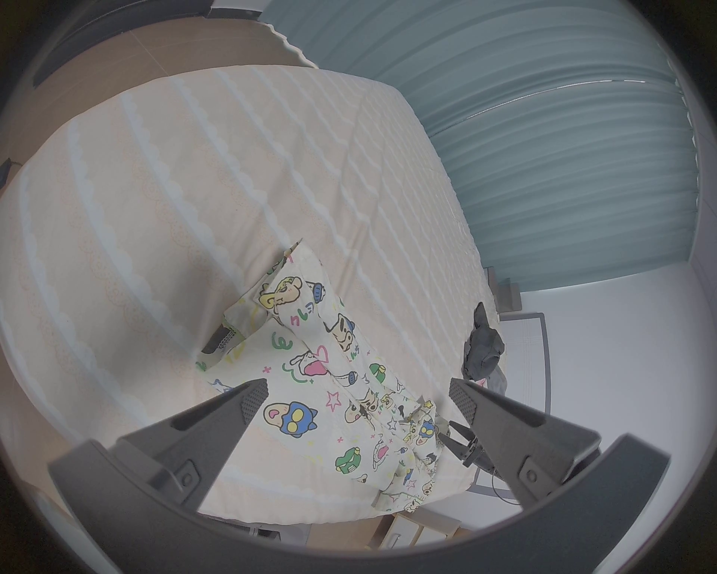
### Can you tell how far the spot at pixel (507, 175) is from the camera? A rough figure will do.
100 centimeters

### From where this photo was taken, how far away is the spot at pixel (501, 213)? A rough figure will do.
122 centimeters

### Is the spot at pixel (496, 193) nearer the camera than the spot at pixel (346, 220), or is it the reverse?
the spot at pixel (346, 220)

### How far into the scene is the spot at pixel (372, 394), counting from the camera? A rough figure will do.
25 centimeters

### Tell me how far into the scene the spot at pixel (477, 389) sits, measured from the camera. A rough figure will do.
7 centimeters

